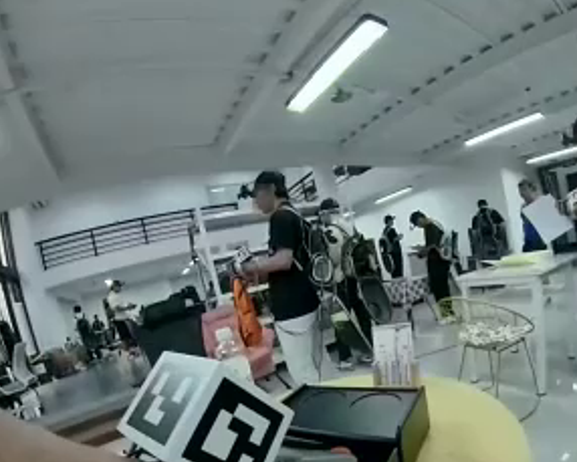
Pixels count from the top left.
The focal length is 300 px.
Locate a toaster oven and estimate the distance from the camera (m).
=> I can't find the toaster oven in this picture.
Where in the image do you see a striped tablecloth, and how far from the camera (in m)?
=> This image doesn't seem to have a striped tablecloth in it.
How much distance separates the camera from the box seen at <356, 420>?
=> ~0.37 meters
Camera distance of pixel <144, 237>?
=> ~6.00 meters
